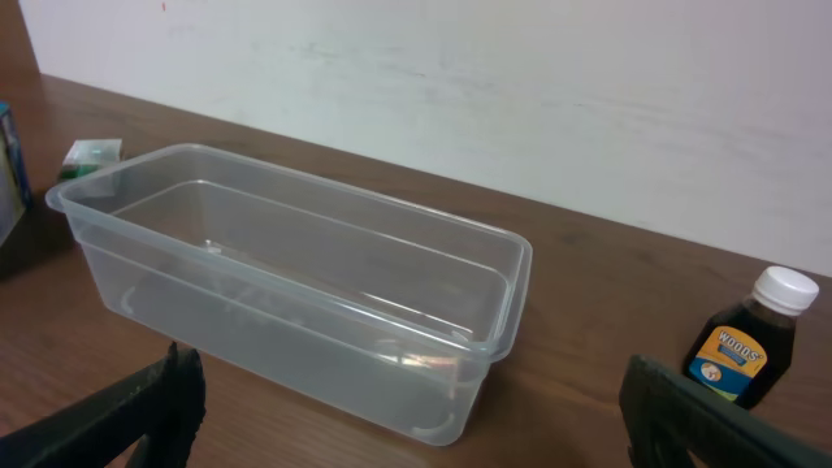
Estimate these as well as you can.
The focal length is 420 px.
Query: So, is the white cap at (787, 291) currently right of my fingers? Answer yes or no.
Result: yes
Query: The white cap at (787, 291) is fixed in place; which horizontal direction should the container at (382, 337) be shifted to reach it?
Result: right
